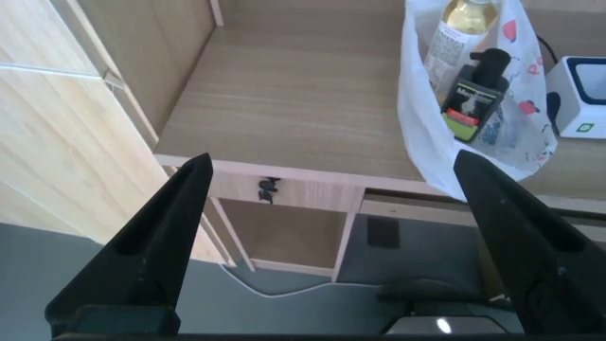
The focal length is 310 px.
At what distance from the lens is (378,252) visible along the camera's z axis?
1.088 m

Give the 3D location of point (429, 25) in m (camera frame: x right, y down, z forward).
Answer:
(0.191, -0.231, 0.470)

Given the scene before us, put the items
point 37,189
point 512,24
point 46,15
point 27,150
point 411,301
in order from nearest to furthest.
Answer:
point 46,15
point 512,24
point 27,150
point 37,189
point 411,301

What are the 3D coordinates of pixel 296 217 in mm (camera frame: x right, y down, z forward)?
(-20, 128, 1011)

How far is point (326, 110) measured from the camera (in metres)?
0.490

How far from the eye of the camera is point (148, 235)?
0.299 ft

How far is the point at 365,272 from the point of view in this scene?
41.46 inches

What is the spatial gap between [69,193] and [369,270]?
2.880 ft

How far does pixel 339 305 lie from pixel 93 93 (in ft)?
2.886

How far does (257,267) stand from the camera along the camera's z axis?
1055mm

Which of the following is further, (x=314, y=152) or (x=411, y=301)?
(x=411, y=301)

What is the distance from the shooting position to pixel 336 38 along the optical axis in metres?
0.595

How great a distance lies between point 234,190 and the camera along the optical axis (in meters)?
0.532

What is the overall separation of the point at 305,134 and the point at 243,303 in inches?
29.04

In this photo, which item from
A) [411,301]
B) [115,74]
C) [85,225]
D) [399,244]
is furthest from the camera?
[399,244]

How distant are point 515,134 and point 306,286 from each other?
78.1 cm

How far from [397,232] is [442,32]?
2.684 ft

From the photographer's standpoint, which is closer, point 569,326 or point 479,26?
point 569,326

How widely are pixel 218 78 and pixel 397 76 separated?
30.7cm

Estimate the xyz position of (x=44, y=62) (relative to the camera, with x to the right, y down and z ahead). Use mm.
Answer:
(-308, -137, 369)

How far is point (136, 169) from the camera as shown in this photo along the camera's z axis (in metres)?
0.550

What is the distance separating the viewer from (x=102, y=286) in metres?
0.073

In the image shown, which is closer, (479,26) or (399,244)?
(479,26)
